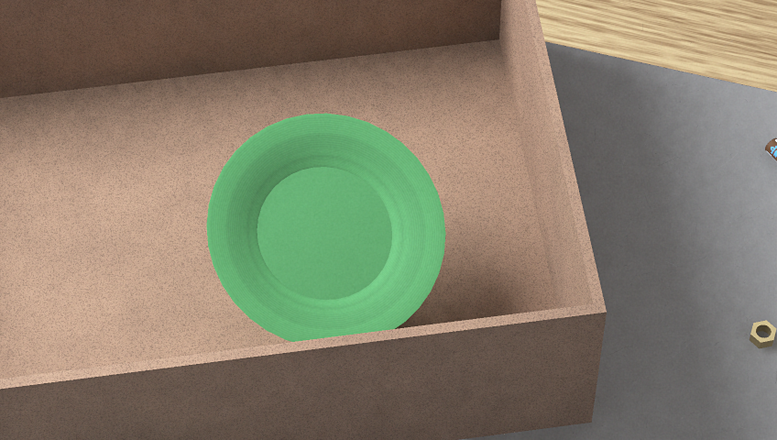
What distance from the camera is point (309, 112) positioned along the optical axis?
7.058 ft

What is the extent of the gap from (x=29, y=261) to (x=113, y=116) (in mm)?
162

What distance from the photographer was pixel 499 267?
206.2 cm

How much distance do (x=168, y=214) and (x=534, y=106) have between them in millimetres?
326

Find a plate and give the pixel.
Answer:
[325,228]

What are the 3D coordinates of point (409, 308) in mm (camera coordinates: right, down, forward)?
(16, 70, 1954)

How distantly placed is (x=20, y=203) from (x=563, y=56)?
19.48 inches

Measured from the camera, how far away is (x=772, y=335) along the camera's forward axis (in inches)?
79.40

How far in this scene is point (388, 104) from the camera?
7.072ft

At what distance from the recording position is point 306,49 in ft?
7.11

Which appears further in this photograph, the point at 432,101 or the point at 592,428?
the point at 432,101

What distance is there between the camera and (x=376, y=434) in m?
1.95

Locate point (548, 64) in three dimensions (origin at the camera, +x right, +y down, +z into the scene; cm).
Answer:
(12.8, -12.4, 197.0)

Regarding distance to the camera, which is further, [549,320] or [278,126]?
[278,126]

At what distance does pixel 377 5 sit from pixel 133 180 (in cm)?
25.9

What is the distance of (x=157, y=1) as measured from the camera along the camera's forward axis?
2082 mm

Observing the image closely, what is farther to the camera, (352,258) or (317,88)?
(317,88)

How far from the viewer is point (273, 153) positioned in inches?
77.52
